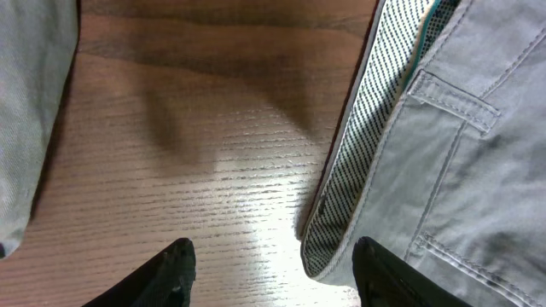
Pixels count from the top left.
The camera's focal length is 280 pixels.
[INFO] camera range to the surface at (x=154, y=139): 12.0 cm.
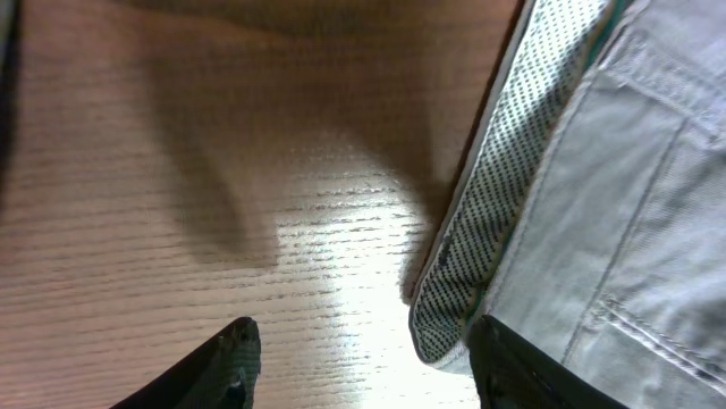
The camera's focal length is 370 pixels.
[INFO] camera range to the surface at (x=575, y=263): 12.5 cm.
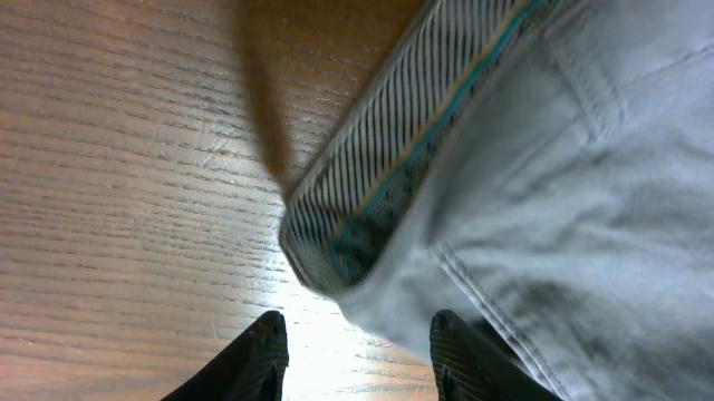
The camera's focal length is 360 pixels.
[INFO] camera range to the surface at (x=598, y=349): 16.4 cm.
